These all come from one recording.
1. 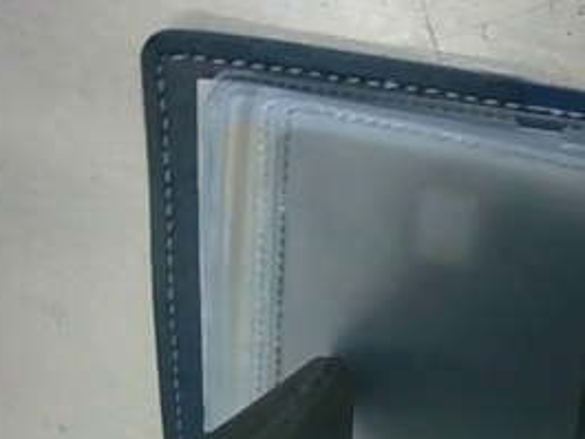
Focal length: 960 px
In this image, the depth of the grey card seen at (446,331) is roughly 0.144 m.
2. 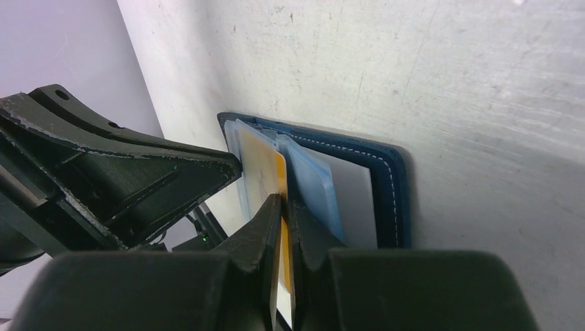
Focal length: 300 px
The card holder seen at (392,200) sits 0.094 m from the camera.
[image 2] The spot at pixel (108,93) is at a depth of 0.565 m.
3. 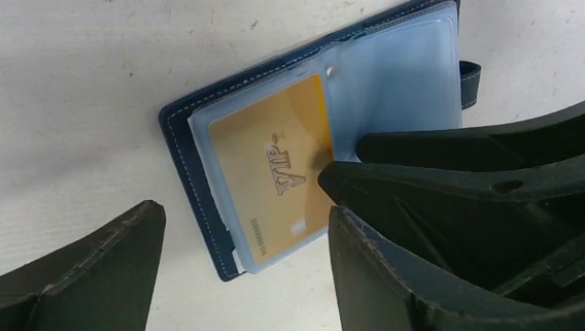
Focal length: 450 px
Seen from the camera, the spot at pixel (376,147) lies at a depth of 0.226 m.
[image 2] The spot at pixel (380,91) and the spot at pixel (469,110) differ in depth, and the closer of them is the spot at pixel (469,110).
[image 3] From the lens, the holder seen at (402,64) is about 0.221 m away.
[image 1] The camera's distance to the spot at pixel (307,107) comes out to 0.144 m.
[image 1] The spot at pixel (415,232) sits 0.142 m from the camera.
